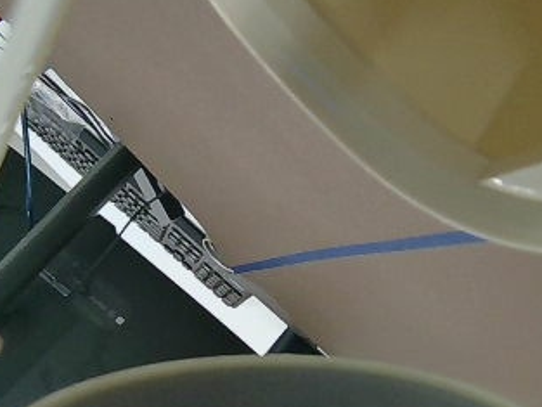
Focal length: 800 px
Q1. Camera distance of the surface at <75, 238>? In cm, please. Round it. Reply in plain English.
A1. From where the picture was taken, the surface at <75, 238> is about 86 centimetres away.

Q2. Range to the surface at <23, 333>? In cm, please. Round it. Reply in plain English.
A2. The surface at <23, 333> has a depth from the camera of 80 centimetres.

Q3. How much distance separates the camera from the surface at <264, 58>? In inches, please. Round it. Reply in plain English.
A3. The z-distance from the camera to the surface at <264, 58> is 7 inches.

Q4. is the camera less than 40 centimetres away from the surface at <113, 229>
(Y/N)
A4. N.

